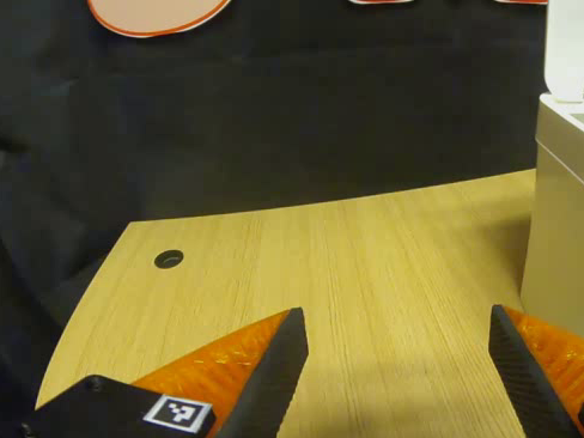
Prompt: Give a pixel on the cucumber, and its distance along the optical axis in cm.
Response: I'd need a view that shows the cucumber, and this one doesn't.

Prompt: Can you see the wooden table? (Y/N)
Response: Y.

Prompt: Depth of the spot at pixel (x=406, y=183) minus depth of the spot at pixel (x=488, y=426)?
Response: ~33.7 centimetres.

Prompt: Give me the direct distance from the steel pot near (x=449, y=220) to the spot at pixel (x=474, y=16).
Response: I can't tell, because I don't see any steel pot.

